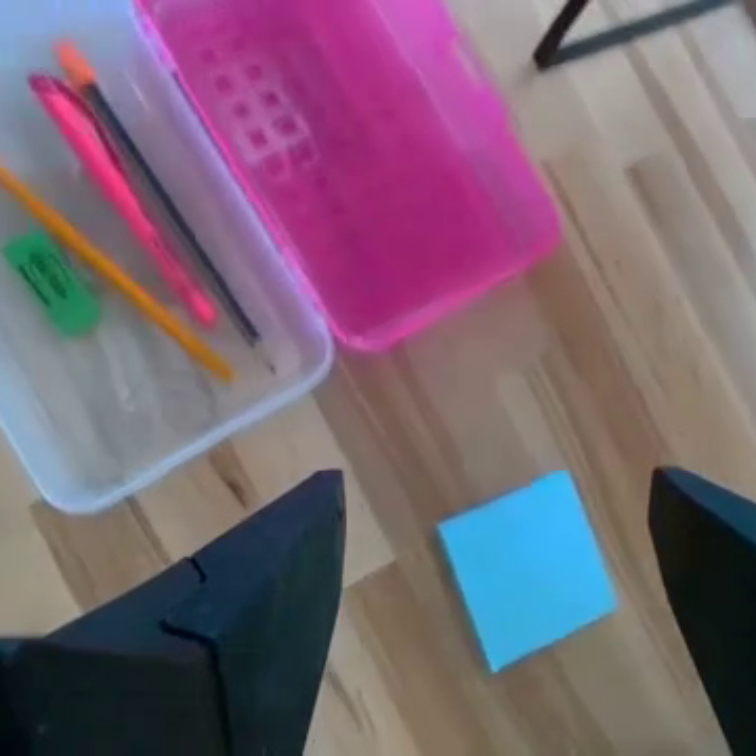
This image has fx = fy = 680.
<question>Is the blue square at x=521, y=547 to your left, gripper-wise?</question>
<answer>No</answer>
<question>What vertical offset, in the gripper frame, lies between the blue square at x=521, y=547 and the gripper's approach axis? Roughly is fine.</question>
<answer>15 centimetres down</answer>
<question>How far is it, along the gripper's heading, from the fingertips to the blue square at x=521, y=547? Roughly is fine.</question>
<answer>Around 20 centimetres</answer>
